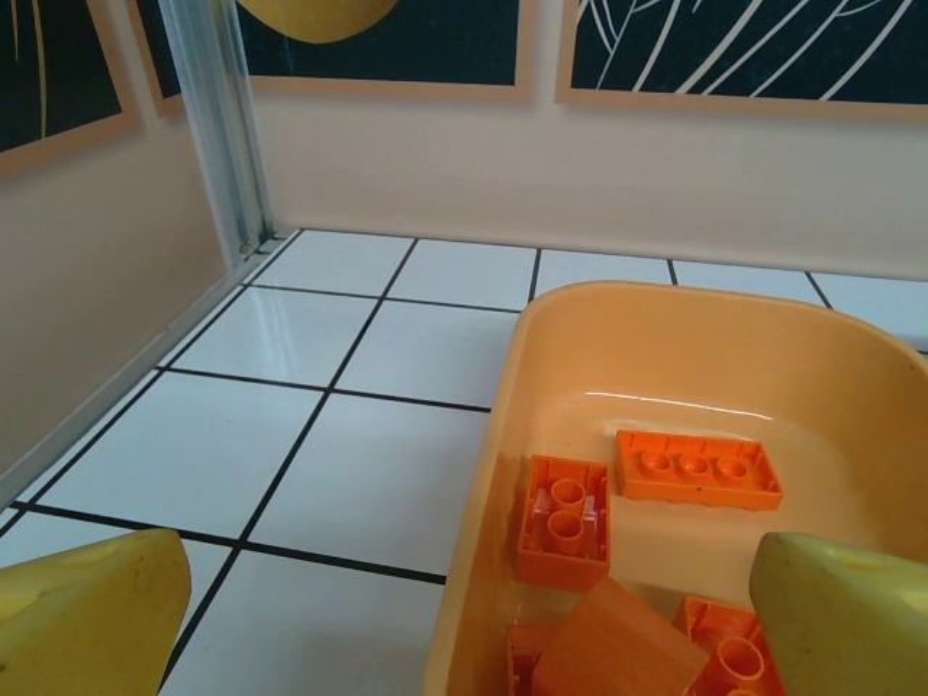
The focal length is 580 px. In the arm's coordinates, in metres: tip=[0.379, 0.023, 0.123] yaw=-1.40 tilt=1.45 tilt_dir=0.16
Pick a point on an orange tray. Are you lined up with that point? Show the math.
Orange tray: pixel (493, 437)
Going straight down, the gripper lands: below the picture
Offset right in the picture ≈ 0.010 m
Offset up in the picture ≈ 0.082 m
Picture right, in the arm's axes = (cos(yaw), sin(yaw)) = (cos(-1.40), sin(-1.40)) = (0.170, -0.985)
Picture up, in the arm's axes = (-sin(yaw), cos(yaw)) = (0.985, 0.170)
Move = offset right * picture right + offset up * picture up = 0.010 * (0.170, -0.985) + 0.082 * (0.985, 0.170) = (0.082, 0.004) m
Target = tip + move = (0.379, 0.023) + (0.082, 0.004) = (0.461, 0.027) m
Length of the move = sqrt(0.082^2 + 0.004^2) = 0.082 m
Lined up (within 0.02 m)? 0.082 >= 0.02, so no
